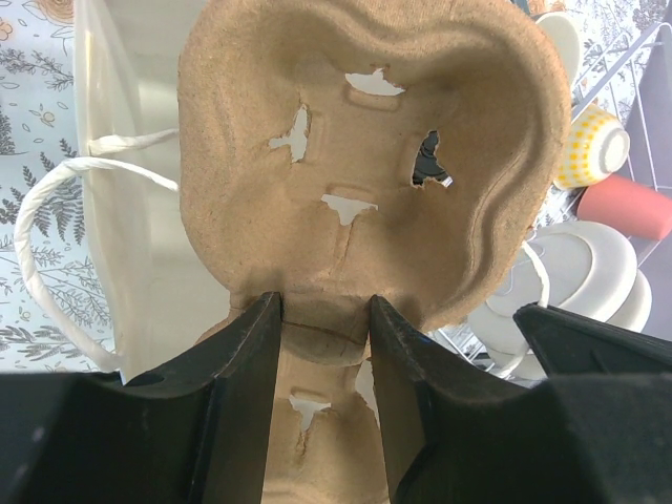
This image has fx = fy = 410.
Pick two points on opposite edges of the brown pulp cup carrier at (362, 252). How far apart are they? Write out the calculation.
True size: about 9.9 cm
Edge pixels: (196, 252), (517, 252)
Size in pixels = 517 - 196 = 321 px
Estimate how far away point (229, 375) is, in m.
0.075
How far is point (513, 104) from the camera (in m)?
0.110
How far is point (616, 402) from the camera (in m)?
0.032
